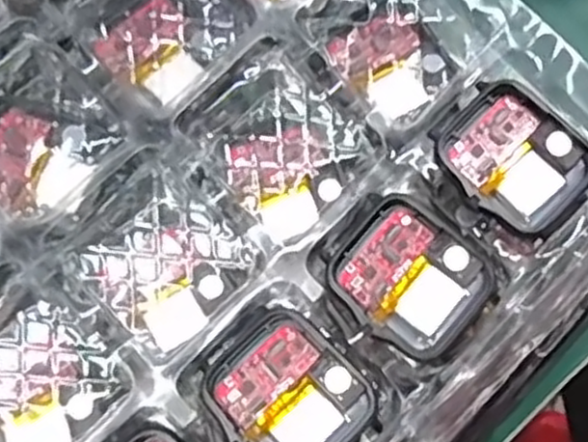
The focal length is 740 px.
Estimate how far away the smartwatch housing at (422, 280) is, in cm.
21.8
